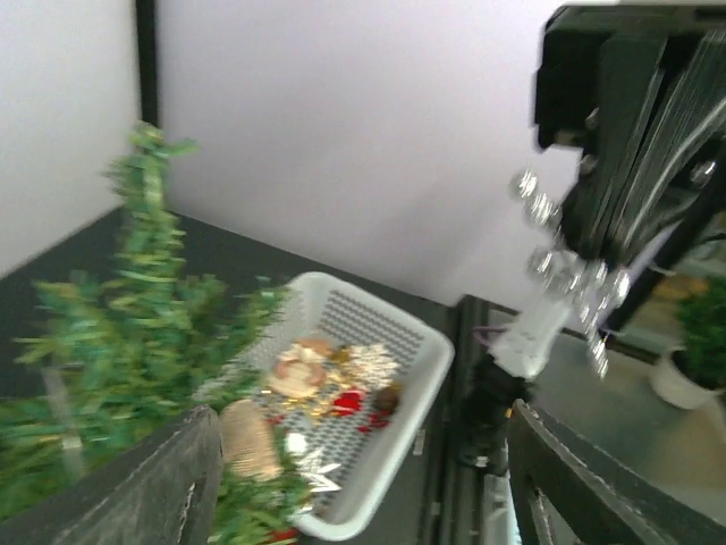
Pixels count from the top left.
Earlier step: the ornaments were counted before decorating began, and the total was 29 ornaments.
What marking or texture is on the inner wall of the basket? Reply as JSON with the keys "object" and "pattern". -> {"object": "basket", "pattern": "grid of small holes"}
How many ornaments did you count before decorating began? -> 29 ornaments
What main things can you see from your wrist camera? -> Artificial greenery, a basket of small ornaments, silvery beads, a potted plant
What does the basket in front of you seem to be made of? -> Plastic
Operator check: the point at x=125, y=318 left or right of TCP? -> left
